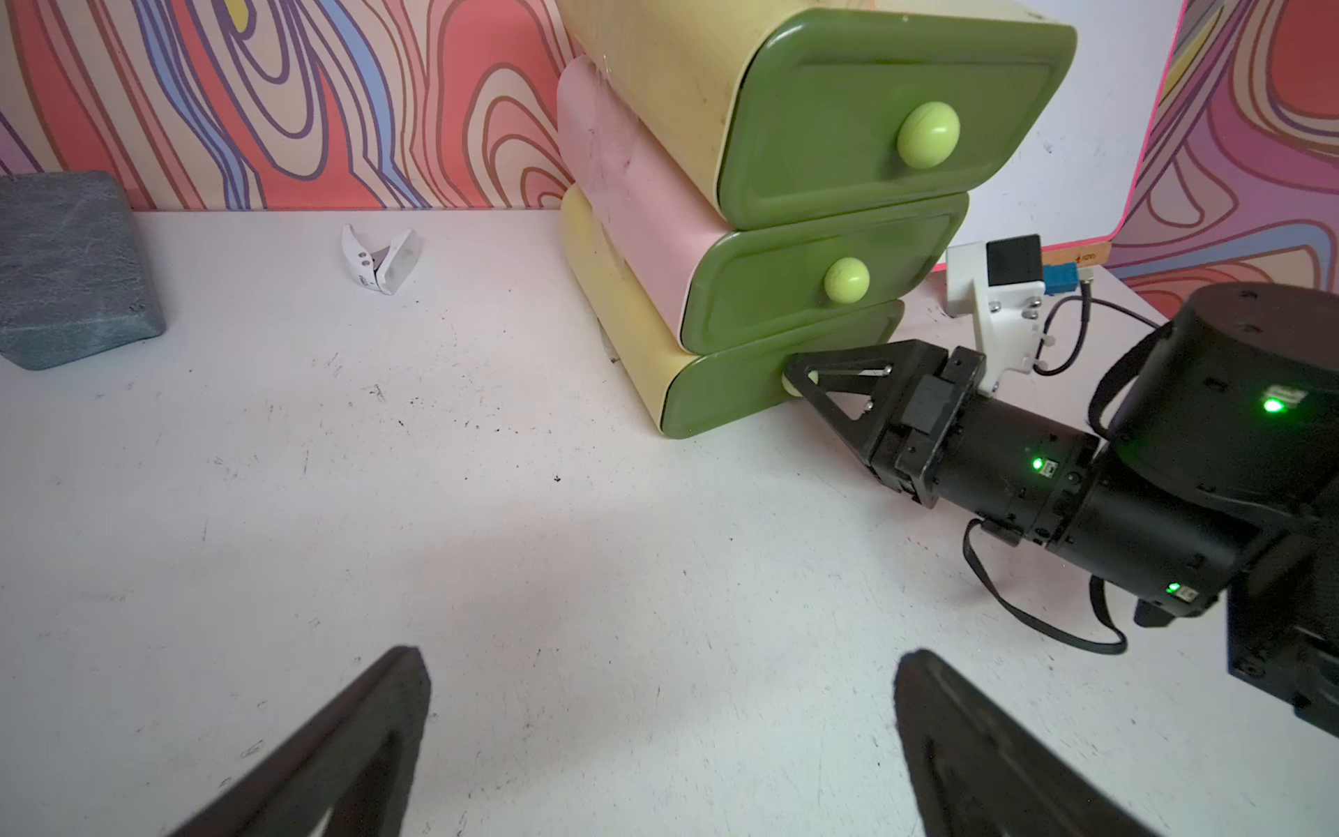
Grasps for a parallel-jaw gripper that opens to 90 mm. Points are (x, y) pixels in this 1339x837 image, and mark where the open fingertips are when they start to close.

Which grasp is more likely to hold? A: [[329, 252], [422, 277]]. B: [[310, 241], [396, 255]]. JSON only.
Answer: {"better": "A", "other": "slips"}

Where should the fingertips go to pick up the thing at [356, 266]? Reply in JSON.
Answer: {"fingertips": [[333, 256], [421, 271]]}

